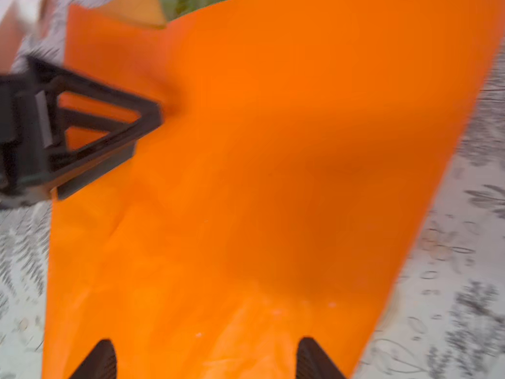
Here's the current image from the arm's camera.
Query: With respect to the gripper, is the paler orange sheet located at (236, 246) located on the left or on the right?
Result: right
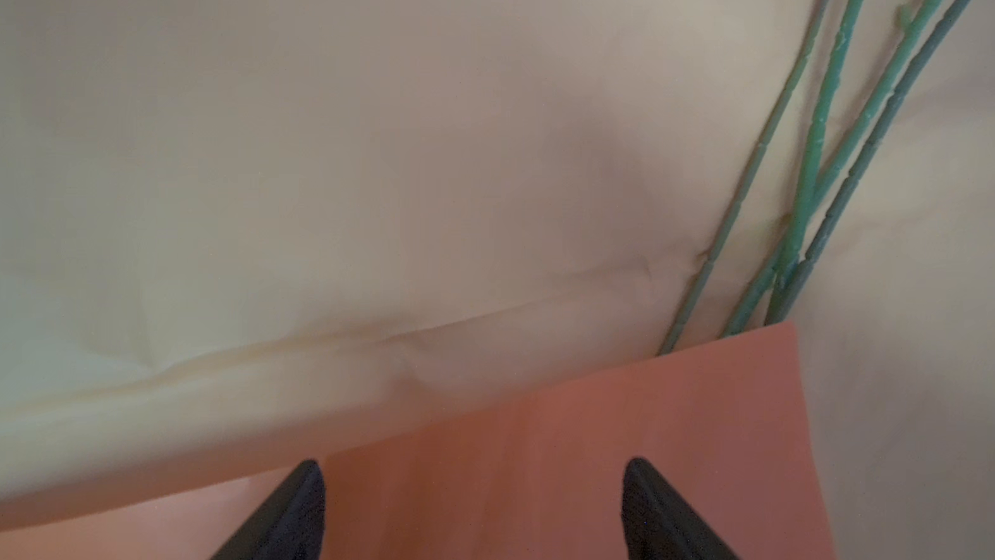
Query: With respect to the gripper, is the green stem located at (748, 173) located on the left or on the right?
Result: right
